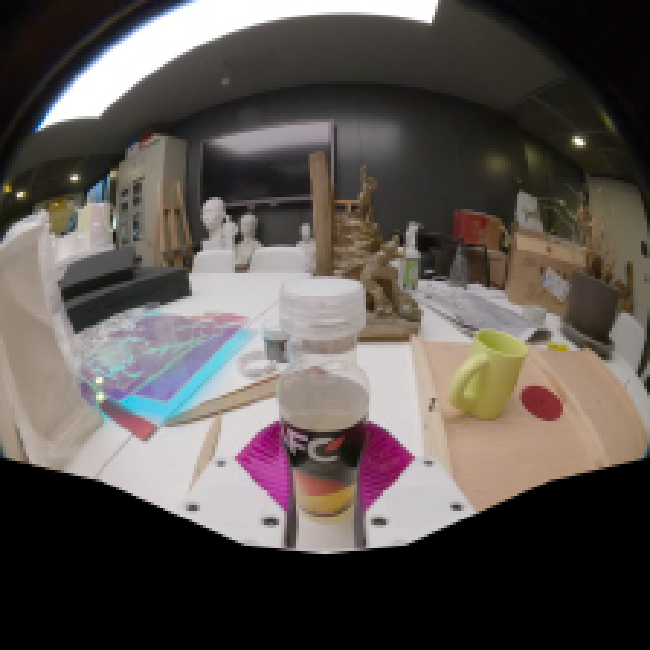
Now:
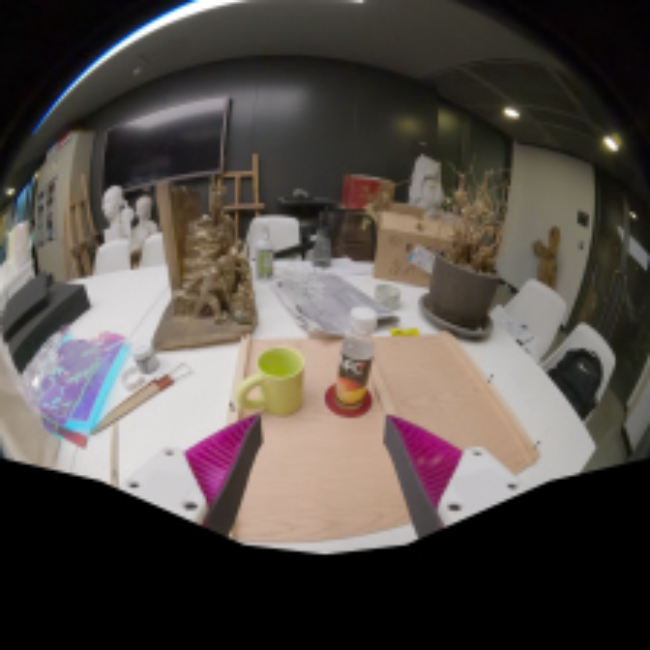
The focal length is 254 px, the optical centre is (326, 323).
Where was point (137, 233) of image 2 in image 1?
[241, 249]
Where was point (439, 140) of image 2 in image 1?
[530, 176]
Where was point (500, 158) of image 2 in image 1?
[579, 192]
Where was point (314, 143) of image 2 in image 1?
[422, 176]
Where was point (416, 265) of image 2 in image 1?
[547, 290]
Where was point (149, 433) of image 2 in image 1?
hidden
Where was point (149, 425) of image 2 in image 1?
hidden
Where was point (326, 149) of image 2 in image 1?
[433, 183]
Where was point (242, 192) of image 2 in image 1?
hidden
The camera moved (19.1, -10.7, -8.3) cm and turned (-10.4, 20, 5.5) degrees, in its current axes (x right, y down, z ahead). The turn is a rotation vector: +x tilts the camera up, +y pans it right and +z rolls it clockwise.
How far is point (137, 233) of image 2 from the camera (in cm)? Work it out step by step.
In image 1: (241, 249)
Lens distortion: too large to triangulate
Depth by eye ≈ 174.4 cm
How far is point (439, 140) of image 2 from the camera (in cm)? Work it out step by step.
In image 1: (530, 176)
Lens distortion: too large to triangulate
Depth by eye ≈ 228.9 cm
